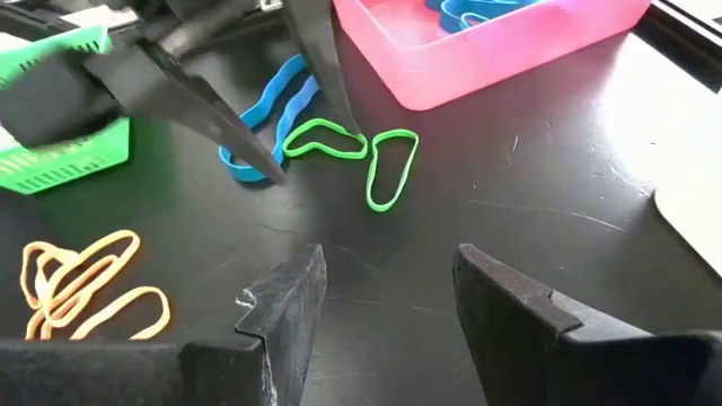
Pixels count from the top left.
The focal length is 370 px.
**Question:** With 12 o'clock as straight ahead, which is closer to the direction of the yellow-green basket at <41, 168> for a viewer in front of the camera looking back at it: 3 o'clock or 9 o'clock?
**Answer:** 3 o'clock

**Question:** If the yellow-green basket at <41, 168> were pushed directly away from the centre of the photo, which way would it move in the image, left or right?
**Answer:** Left

